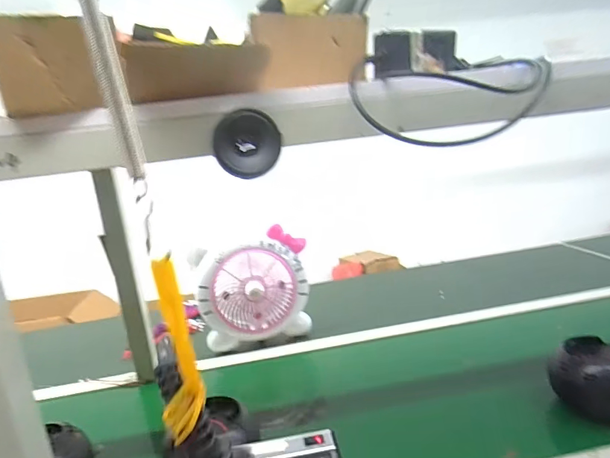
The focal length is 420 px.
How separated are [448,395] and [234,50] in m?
0.765

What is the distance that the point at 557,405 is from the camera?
66.2cm

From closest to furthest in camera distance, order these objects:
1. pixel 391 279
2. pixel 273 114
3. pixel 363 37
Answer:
pixel 273 114, pixel 363 37, pixel 391 279

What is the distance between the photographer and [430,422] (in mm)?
866

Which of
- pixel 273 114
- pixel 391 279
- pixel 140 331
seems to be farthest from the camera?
pixel 391 279

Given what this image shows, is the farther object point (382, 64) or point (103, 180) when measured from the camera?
point (103, 180)

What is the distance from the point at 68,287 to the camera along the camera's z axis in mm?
1967

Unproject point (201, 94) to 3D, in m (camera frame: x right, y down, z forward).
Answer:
(-0.100, -0.130, 0.406)

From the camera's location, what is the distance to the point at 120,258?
0.836m

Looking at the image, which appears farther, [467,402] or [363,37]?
[467,402]

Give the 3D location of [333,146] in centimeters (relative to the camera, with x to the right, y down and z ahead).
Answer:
(17.4, -50.3, 253.8)

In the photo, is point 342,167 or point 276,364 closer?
point 276,364

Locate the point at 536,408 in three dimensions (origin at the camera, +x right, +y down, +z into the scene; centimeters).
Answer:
(38.5, 29.8, 69.4)

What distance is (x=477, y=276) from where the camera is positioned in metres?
1.378

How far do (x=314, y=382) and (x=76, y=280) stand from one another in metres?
1.469

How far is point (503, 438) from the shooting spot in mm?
744

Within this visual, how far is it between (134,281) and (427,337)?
646 mm

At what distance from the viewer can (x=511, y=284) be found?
4.282 ft

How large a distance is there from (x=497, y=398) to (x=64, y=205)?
1882 mm

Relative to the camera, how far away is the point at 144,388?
2.952ft

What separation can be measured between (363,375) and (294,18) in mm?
795

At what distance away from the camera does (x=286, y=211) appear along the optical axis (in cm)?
266.2

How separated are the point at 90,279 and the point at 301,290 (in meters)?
1.461
